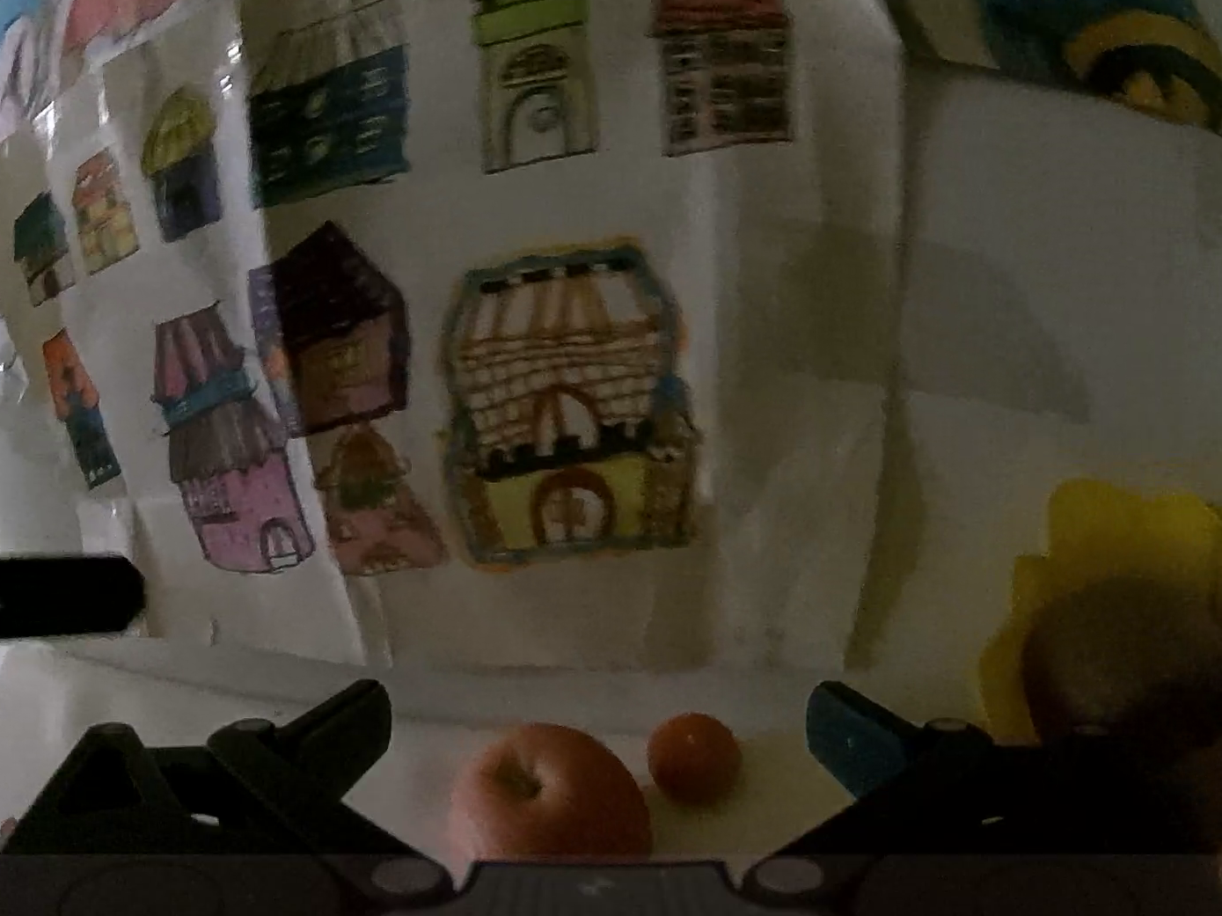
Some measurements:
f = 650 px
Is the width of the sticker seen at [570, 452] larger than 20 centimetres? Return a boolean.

false

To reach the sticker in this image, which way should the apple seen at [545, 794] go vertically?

up

